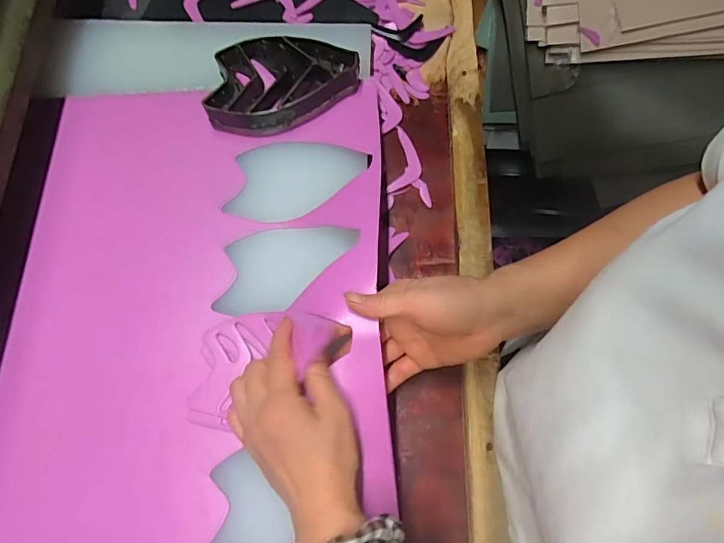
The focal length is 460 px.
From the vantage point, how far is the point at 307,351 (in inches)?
13.51

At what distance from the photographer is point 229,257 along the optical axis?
1.388 feet

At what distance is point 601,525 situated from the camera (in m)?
0.198

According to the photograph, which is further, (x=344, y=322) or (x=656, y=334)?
(x=344, y=322)

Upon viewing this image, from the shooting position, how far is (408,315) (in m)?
0.336

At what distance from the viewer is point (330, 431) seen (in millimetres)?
319

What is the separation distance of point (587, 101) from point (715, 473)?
2.067 feet

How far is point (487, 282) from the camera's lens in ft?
1.129

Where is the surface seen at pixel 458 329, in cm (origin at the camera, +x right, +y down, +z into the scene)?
(7.1, 4.3, 33.8)

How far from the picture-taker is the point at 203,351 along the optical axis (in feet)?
1.294

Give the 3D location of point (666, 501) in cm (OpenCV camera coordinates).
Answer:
(12.2, 9.2, 18.4)

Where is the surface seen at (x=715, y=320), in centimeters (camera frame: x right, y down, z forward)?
(14.6, 2.0, 19.0)

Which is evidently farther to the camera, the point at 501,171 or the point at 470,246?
the point at 501,171

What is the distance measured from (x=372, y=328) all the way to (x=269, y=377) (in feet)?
0.280

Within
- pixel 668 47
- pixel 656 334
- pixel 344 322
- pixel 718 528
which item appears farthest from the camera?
pixel 668 47

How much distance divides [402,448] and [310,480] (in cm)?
12.6

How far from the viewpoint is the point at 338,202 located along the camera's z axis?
0.430 meters

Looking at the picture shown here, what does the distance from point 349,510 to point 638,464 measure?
0.178m

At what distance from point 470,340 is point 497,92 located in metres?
0.550

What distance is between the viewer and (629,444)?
0.206m

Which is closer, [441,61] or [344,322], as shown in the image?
[344,322]

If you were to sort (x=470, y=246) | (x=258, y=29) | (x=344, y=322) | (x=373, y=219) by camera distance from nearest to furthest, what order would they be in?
(x=344, y=322) → (x=373, y=219) → (x=470, y=246) → (x=258, y=29)

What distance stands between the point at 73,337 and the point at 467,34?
521 millimetres
